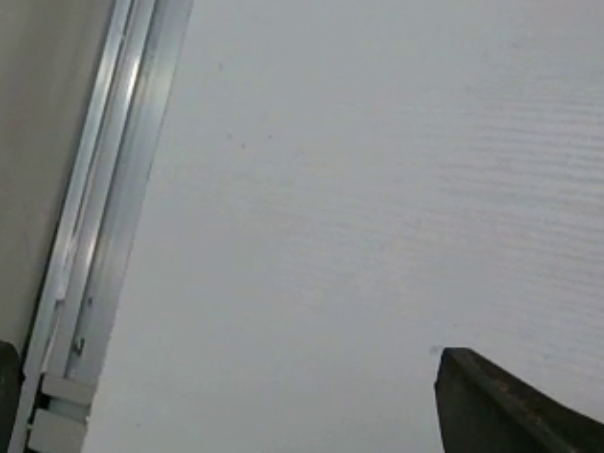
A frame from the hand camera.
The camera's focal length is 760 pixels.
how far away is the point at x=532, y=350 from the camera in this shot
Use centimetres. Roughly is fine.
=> about 30cm
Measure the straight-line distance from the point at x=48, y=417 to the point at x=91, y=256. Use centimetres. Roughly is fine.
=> about 9cm
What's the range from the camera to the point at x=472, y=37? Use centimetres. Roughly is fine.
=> about 33cm
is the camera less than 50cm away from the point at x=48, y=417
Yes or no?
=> yes
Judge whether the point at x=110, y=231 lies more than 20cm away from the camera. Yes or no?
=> yes
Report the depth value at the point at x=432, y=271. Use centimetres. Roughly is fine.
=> about 32cm
